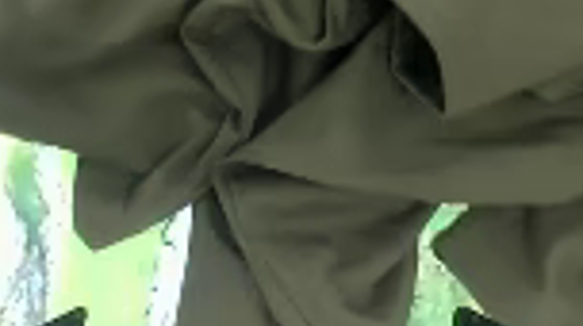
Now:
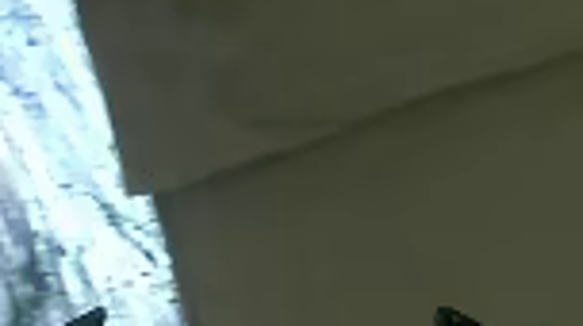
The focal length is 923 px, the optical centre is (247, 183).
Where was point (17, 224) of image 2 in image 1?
out of view
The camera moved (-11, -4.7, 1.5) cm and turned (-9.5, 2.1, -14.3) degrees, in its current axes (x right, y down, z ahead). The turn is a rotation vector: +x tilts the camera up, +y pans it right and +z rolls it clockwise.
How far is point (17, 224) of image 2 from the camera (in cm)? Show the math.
In image 1: out of view, so can't triangulate
Depth by eye ~ 35.4 cm
